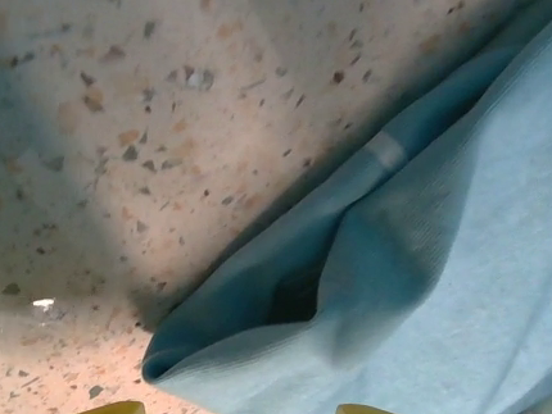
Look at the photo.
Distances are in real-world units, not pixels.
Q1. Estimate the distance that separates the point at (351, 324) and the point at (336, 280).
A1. About 0.9 cm.

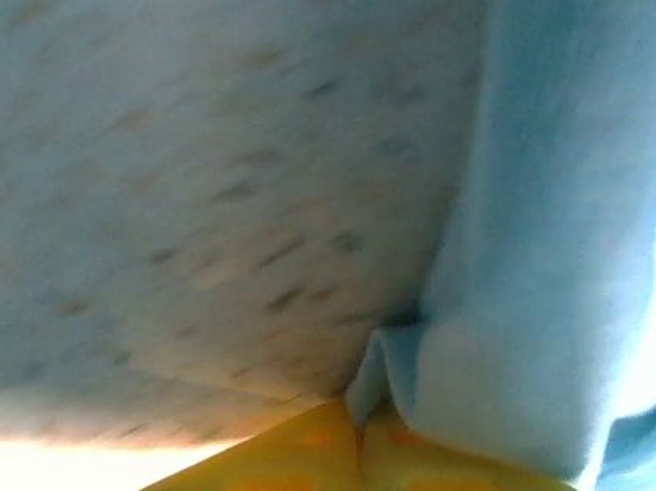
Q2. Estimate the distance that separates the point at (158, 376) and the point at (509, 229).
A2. About 4.5 cm.

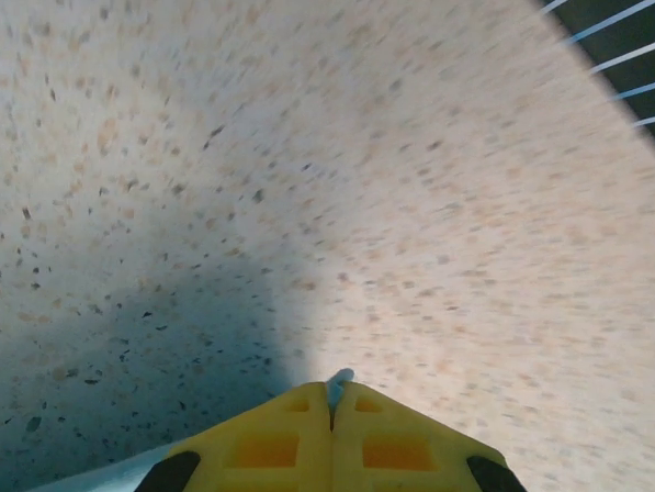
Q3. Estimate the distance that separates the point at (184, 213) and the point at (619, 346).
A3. About 21.7 cm.

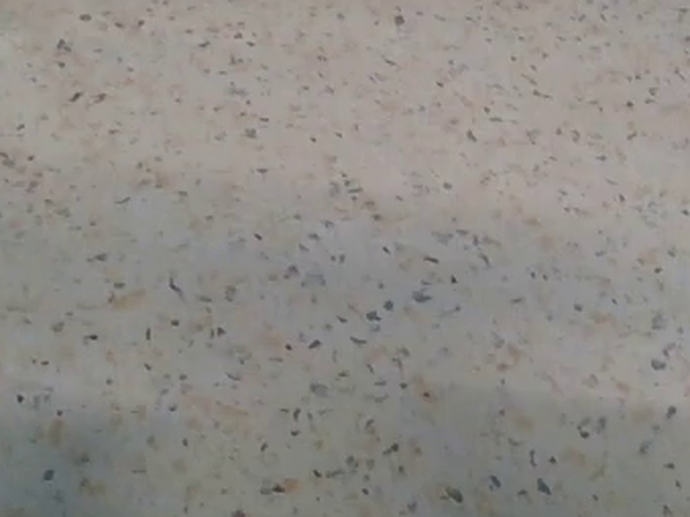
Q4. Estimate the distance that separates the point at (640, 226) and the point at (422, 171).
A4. About 5.6 cm.

